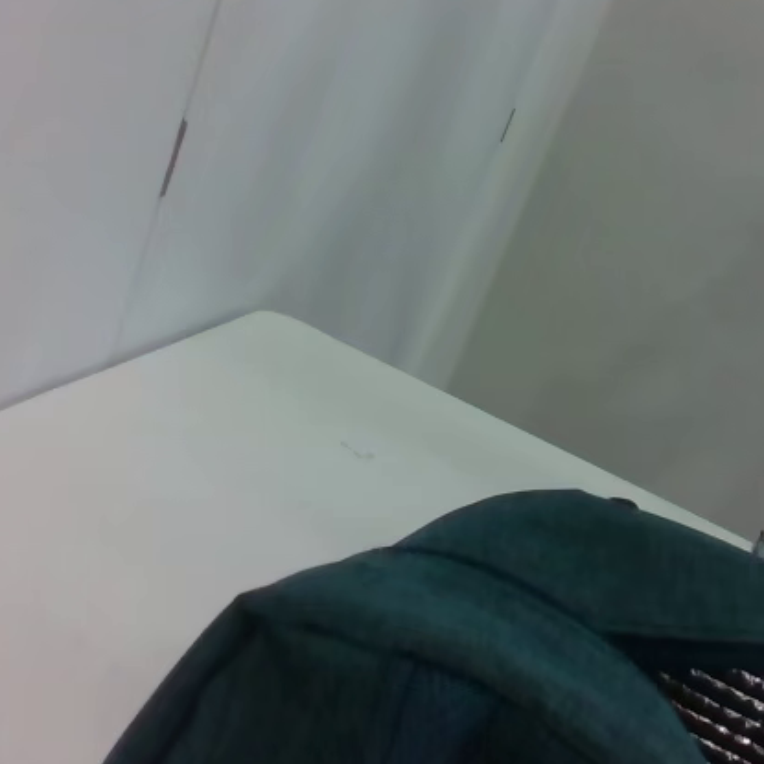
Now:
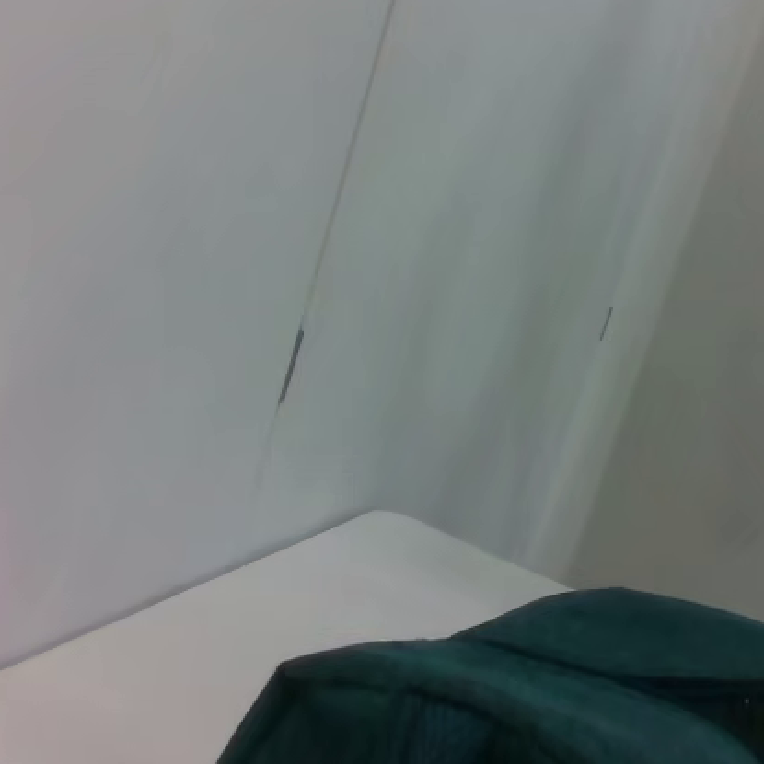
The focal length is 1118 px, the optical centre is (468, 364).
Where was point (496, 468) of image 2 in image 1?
[385, 269]
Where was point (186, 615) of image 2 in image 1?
[58, 412]
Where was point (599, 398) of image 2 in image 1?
[494, 202]
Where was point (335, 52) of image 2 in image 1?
out of view
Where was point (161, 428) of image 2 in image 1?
[27, 220]
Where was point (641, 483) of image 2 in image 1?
[529, 287]
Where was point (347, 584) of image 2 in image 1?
[226, 385]
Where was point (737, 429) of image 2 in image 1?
[627, 240]
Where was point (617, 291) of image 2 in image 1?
[520, 93]
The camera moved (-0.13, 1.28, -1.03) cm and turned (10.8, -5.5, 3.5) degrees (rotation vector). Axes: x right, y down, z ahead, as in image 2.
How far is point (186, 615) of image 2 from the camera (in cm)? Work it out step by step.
Match in image 1: (58, 412)
Lens distortion: small
With the camera's turn undone = (58, 412) rotated by (-10.8, 5.5, -3.5) degrees = (177, 645)
Shift in y = 645 - 615 = 30 px
Pixels from centre = 645 - 364 = 281 px
Depth = (focal length · move down - pixels from centre · move ahead) / shift = (1118 · 1.28 - 281 · (-1.03)) / 30 = (1431.04 - (-289.43)) / 30 = 1720.47 / 30 = 57.3 cm
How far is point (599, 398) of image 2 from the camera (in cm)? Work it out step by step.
Match in image 1: (494, 202)
Lens distortion: small
With the camera's turn undone = (494, 202) rotated by (-10.8, 5.5, -3.5) degrees = (598, 409)
Shift in y = 409 - 398 = 11 px
Pixels from centre = 409 - 364 = 45 px
Depth = (focal length · move down - pixels from centre · move ahead) / shift = (1118 · 1.28 - 45 · (-1.03)) / 11 = (1431.04 - (-46.35)) / 11 = 1477.39 / 11 = 134.3 cm
